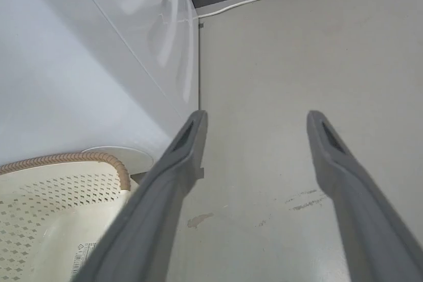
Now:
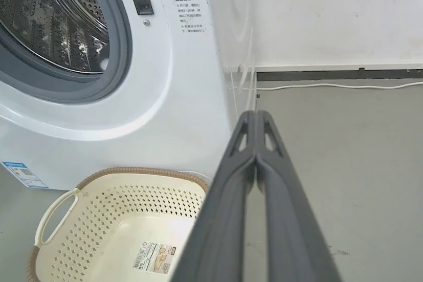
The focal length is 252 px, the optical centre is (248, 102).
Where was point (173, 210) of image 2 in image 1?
[107, 197]
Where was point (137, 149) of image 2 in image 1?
[2, 135]
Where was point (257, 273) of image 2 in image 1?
[228, 249]
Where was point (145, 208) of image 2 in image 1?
[72, 203]
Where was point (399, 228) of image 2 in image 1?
[399, 146]
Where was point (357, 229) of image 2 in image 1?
hidden
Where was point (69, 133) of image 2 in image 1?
out of view
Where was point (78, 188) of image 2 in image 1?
out of view
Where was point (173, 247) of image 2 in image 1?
hidden
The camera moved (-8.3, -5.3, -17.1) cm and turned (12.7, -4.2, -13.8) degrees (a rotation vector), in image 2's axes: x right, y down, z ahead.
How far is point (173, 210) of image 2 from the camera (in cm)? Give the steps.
In image 1: (107, 197)
Lens distortion: small
Corrected for the turn = (107, 197) rotated by (-12.7, 4.2, 13.8) degrees = (92, 223)
Disparity in x = 92 - 173 = -81 px
Pixels from centre = 92 - 248 = -156 px
Depth = (focal length × move right - pixels from centre × move ahead) / disparity = (252 × (-8.3) - (-156) × (-17.1)) / (-81) = (-2091.6 - 2667.6) / (-81) = -4759.2 / (-81) = 58.8 cm
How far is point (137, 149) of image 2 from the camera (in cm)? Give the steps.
In image 1: (2, 135)
Lens distortion: too large to triangulate
Depth by eye ≈ 49.9 cm
